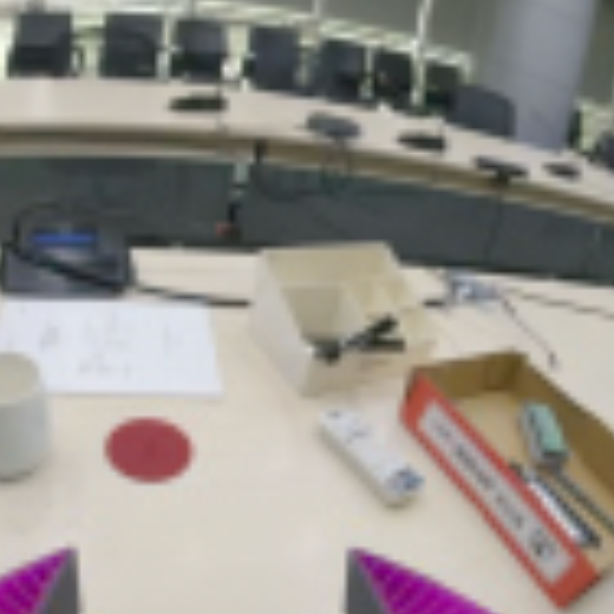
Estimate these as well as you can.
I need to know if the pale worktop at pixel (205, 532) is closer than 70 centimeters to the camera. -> yep
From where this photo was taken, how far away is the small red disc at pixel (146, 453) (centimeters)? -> approx. 55.8 centimeters
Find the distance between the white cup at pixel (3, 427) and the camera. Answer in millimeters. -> approx. 442 millimeters
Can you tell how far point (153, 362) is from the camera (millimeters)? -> approx. 695 millimeters
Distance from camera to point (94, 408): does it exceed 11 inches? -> yep
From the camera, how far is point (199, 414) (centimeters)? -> approx. 63.3 centimeters
